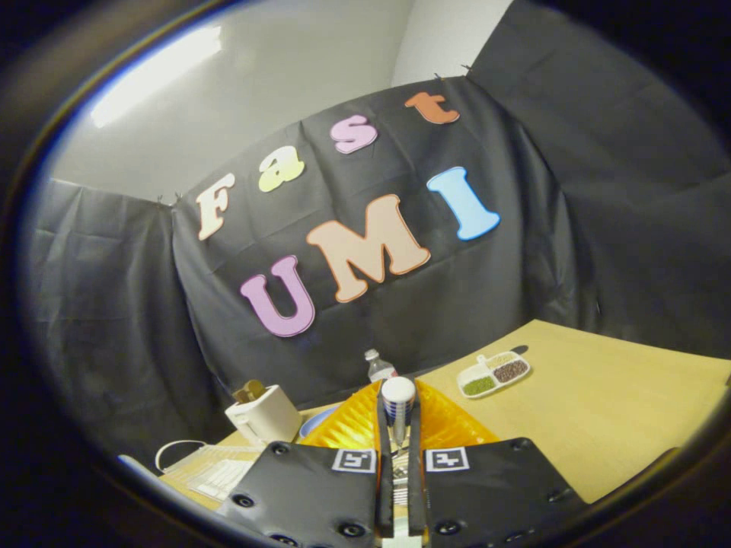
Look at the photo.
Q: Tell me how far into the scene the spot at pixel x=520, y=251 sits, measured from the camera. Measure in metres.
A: 0.704
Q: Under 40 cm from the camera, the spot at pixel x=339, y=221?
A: No.
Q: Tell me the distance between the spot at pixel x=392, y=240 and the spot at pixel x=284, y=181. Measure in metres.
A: 0.594
